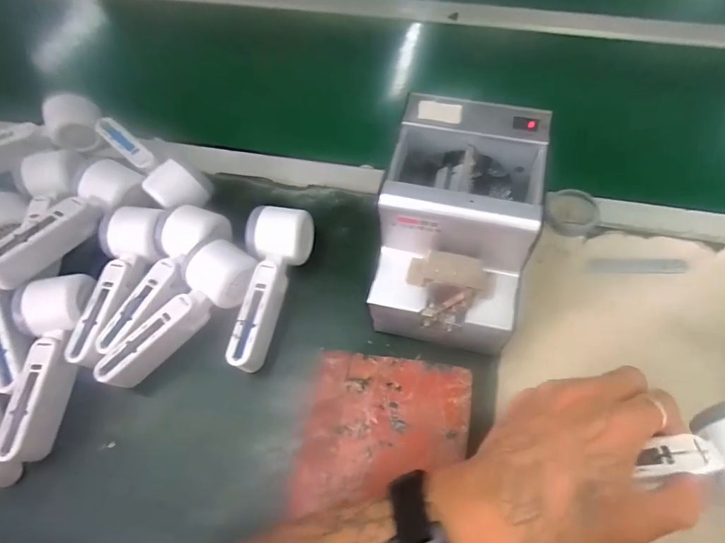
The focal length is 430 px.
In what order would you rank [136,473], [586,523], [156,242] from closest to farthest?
[586,523]
[136,473]
[156,242]

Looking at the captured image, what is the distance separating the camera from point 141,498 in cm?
39.4

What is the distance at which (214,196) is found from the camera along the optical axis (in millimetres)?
494

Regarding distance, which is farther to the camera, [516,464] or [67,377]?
[67,377]

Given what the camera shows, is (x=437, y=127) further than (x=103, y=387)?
No

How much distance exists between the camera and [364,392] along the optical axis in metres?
0.366

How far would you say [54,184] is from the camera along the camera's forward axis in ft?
1.601

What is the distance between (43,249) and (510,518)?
0.444 m

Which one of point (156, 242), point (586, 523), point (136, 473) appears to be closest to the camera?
point (586, 523)

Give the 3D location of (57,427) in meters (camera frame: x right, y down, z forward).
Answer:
(-0.269, 0.139, 0.408)

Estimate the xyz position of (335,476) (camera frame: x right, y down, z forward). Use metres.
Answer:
(-0.020, 0.159, 0.338)

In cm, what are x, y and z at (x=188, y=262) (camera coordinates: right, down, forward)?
(-16.4, -0.9, 42.7)

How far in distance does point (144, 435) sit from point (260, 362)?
0.121m

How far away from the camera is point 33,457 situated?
0.396 meters

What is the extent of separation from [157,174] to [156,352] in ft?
0.612

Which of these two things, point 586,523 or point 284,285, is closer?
point 586,523

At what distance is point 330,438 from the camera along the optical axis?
35.3cm

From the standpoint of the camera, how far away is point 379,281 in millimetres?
369

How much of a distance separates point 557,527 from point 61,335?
42.7 cm

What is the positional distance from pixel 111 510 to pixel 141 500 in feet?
0.071

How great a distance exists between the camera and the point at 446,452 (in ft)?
1.115

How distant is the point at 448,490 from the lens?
0.246 m

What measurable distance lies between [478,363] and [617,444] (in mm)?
185
